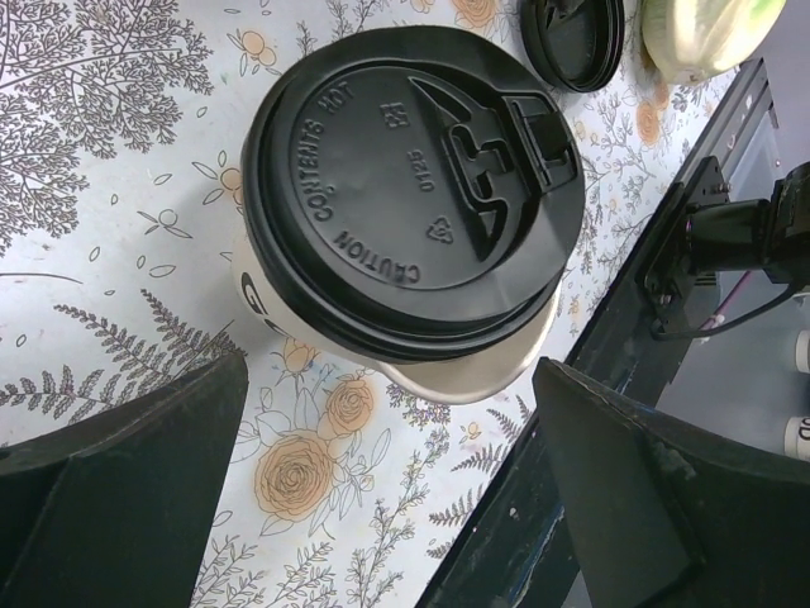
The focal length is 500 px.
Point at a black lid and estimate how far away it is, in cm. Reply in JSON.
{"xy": [414, 184], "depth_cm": 11.6}
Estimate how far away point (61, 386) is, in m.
0.173
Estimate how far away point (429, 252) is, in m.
0.113
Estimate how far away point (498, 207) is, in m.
0.122
